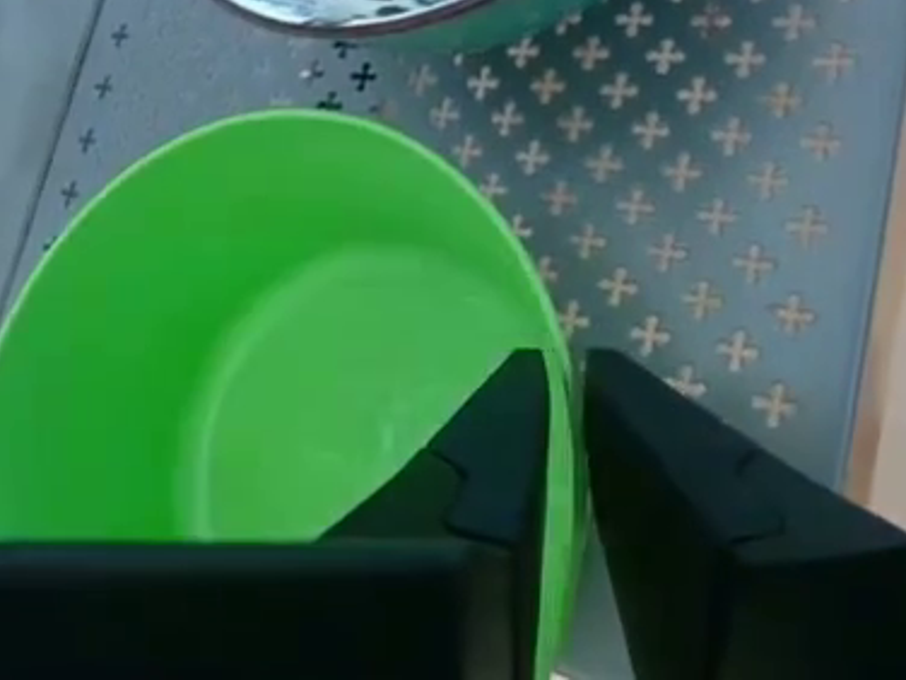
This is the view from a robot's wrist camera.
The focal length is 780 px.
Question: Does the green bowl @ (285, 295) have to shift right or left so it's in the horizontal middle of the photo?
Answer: right

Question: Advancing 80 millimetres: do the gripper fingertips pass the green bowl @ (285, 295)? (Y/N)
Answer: Y

